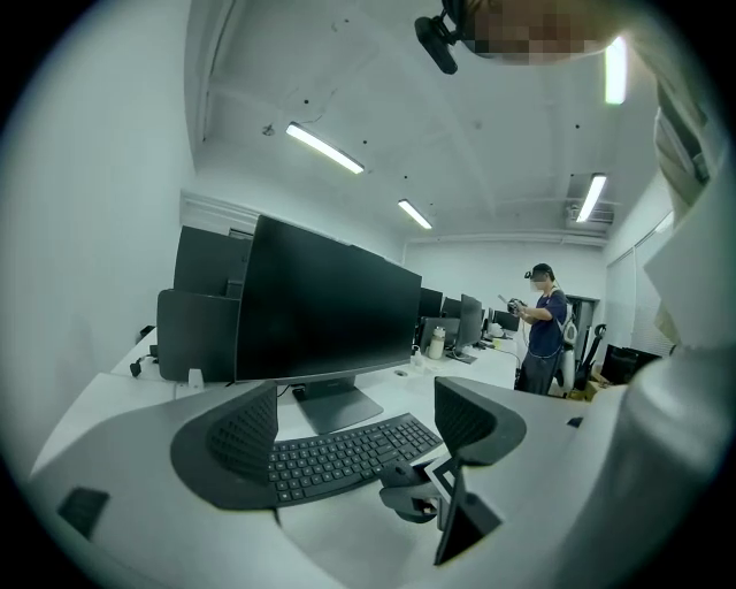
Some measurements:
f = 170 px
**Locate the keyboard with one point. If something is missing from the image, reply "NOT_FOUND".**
(345, 454)

